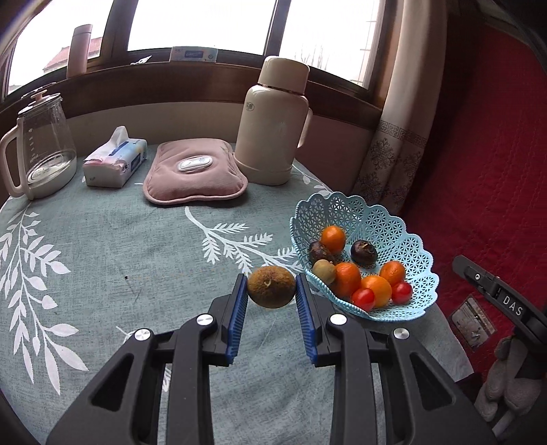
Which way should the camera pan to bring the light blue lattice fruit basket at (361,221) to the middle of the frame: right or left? right
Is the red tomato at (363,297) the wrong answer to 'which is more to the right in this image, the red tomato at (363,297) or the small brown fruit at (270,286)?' no
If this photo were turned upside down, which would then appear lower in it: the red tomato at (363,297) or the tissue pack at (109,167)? the tissue pack
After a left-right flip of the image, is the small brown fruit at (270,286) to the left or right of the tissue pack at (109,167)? left
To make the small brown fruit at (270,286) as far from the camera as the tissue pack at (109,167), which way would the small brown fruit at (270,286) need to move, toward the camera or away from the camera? away from the camera
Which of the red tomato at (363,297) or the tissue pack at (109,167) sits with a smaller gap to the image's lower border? the red tomato
